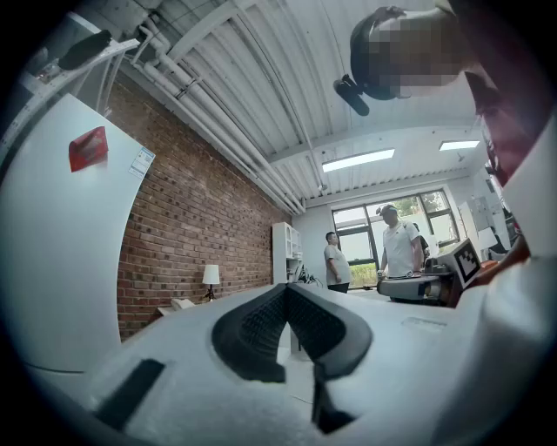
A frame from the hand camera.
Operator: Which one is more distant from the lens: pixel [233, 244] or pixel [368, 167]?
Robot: pixel [368, 167]
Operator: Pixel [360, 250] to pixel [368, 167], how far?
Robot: 2.00 metres
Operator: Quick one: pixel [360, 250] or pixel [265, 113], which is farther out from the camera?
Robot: pixel [360, 250]
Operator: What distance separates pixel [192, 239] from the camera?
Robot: 1.11 metres
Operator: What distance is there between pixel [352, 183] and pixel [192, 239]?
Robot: 3.34 metres
